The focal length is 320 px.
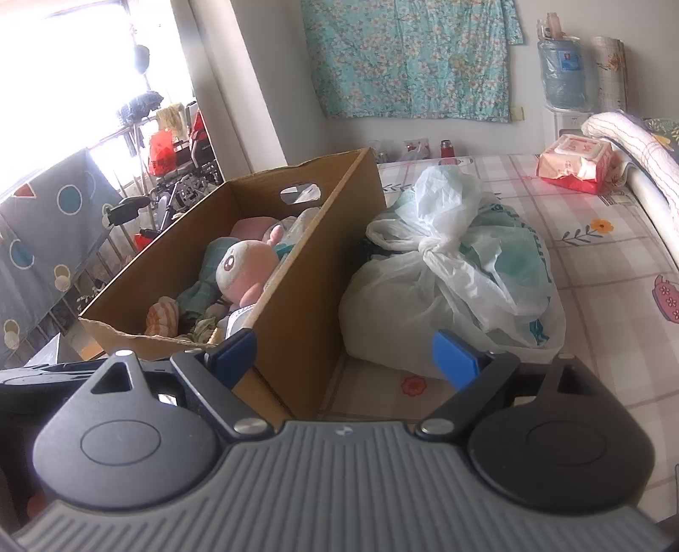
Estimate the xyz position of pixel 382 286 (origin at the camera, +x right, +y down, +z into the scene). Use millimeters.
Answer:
(32, 22, 255)

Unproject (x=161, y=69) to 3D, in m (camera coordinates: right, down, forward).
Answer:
(-1.610, -1.671, 2.095)

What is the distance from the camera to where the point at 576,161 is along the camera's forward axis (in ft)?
1.241

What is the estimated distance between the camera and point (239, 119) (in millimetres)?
1721

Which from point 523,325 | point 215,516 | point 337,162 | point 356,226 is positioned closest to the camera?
point 215,516

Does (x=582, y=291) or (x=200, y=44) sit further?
(x=200, y=44)

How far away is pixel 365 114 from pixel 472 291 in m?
1.983

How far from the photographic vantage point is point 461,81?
1535 mm

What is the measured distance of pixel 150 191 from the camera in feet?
6.571

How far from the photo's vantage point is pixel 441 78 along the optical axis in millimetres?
1584

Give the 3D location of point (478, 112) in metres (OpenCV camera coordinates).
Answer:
(0.785, -0.857, 1.598)

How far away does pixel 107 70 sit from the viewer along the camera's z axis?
178.5cm

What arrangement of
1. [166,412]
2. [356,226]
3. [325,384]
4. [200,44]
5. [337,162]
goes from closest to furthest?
[166,412] → [325,384] → [356,226] → [337,162] → [200,44]

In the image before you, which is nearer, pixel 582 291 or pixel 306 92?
pixel 582 291

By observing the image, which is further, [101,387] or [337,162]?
[337,162]

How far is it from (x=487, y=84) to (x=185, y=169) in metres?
1.951

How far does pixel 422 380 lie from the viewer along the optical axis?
0.820 feet

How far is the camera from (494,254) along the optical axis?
9.05 inches

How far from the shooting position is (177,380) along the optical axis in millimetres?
74

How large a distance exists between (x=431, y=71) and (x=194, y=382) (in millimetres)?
1969

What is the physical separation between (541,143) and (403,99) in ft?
2.926

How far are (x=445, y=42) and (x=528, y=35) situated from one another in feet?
1.628

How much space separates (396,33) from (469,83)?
525 millimetres
